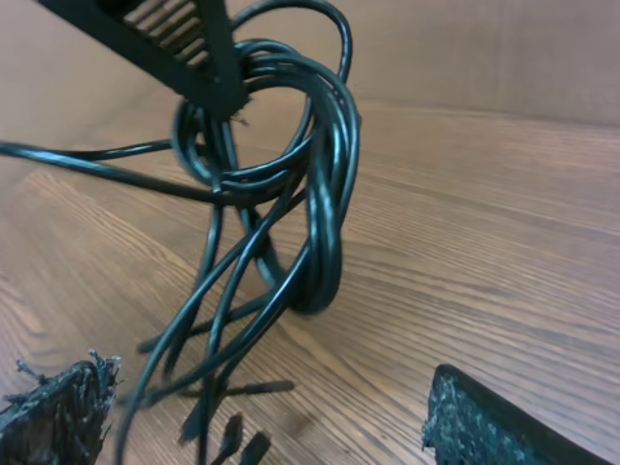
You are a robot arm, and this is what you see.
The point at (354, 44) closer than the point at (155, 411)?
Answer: No
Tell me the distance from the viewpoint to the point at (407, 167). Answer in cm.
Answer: 50.8
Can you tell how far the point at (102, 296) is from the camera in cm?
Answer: 46.9
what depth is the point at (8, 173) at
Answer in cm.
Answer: 76.9
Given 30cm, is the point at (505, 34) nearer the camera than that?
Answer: No
